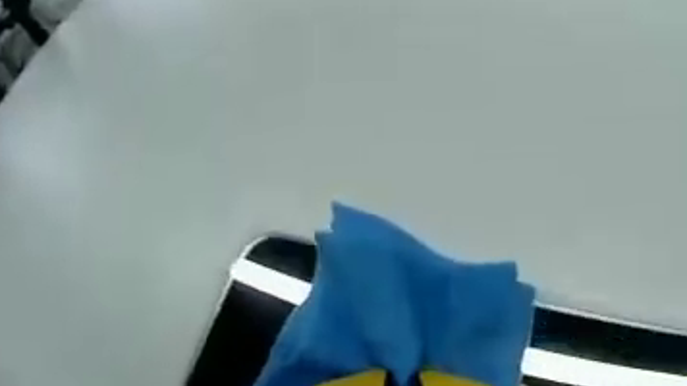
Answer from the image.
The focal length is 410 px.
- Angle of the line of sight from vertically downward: 36°
